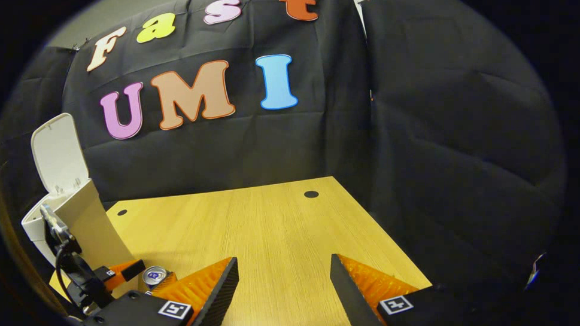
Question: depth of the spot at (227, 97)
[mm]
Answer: 760 millimeters

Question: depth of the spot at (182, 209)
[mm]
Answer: 621 millimeters

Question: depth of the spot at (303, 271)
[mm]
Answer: 343 millimeters

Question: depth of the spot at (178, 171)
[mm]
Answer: 784 millimeters

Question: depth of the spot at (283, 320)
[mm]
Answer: 223 millimeters

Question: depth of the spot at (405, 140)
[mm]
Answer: 678 millimeters

